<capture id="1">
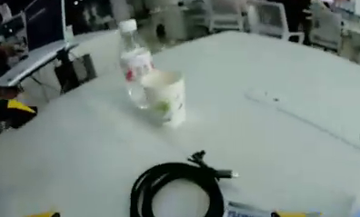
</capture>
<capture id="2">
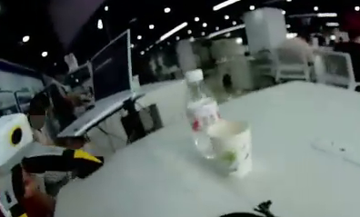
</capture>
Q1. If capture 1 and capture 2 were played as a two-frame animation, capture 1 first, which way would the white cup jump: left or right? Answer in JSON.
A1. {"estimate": "right"}

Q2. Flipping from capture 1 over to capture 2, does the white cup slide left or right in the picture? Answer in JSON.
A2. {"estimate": "right"}

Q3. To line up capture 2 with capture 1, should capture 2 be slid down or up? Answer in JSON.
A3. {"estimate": "up"}

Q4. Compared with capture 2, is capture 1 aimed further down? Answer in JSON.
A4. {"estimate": "yes"}

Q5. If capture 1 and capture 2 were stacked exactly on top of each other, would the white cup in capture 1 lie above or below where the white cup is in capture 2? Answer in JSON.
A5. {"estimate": "above"}

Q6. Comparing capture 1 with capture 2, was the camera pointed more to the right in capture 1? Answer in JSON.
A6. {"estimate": "yes"}

